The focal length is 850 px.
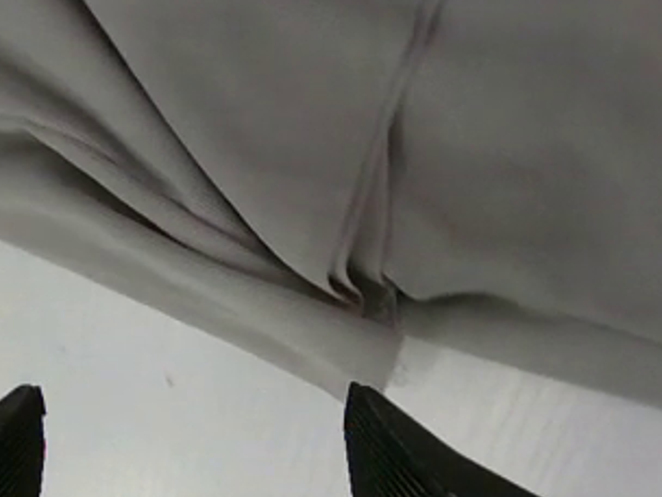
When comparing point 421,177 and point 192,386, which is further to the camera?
point 192,386

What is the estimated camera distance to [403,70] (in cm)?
22.2

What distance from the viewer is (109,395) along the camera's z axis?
27.8 centimetres

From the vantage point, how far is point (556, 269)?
0.23 m

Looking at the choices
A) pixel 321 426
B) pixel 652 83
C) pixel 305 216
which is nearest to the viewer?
pixel 652 83

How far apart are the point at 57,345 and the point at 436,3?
0.528 feet

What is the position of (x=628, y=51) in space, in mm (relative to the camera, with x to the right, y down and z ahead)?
(68, -46, 212)

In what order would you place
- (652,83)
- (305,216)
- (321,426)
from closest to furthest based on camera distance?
(652,83), (305,216), (321,426)

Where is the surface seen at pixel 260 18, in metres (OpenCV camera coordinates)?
(-0.019, -0.060, 0.225)

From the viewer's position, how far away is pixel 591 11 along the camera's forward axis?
211 mm

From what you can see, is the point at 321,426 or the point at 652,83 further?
the point at 321,426

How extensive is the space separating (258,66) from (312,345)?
7.9 cm

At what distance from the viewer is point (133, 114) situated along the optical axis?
235 millimetres

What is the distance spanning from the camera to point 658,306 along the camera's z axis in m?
0.23

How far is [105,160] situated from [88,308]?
2.20 inches

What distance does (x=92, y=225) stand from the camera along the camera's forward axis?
25.3 cm

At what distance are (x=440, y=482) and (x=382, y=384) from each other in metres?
0.15

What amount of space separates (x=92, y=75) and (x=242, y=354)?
0.312 feet

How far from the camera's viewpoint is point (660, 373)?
0.24 meters

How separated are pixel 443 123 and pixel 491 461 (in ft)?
0.33

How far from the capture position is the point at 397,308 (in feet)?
0.79

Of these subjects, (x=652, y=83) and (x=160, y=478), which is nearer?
(x=652, y=83)

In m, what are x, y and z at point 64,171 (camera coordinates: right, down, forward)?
(-0.081, -0.023, 0.250)
